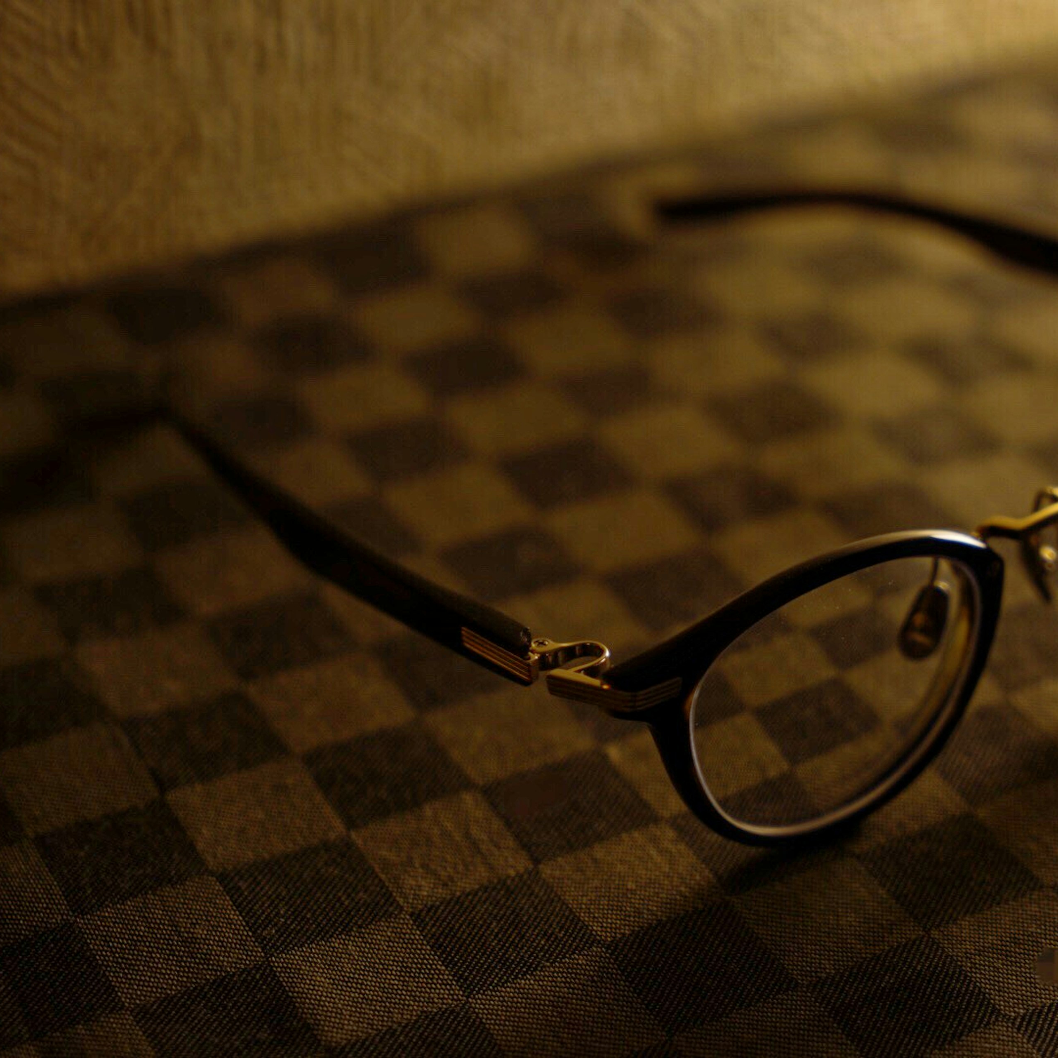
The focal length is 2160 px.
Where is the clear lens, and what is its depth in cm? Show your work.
Position in the image: (831, 691)
Endpoints: (714, 795), (967, 574)
Size in pixels = sqrt((967 - 714)^2 + (795 - 574)^2) = 336 px
Physical size: about 4.8 cm
Distance = focal length * physical size / size in pixels = 2160 * 4.8 / 336 = 30.9 cm
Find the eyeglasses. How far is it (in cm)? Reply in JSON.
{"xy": [921, 599], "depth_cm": 30.2}
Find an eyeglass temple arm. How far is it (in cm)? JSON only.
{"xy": [1026, 250], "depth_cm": 39.3}
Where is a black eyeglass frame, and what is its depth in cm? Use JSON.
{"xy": [965, 551], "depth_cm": 29.4}
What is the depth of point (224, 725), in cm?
31.7
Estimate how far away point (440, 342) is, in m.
0.396
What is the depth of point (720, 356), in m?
0.396
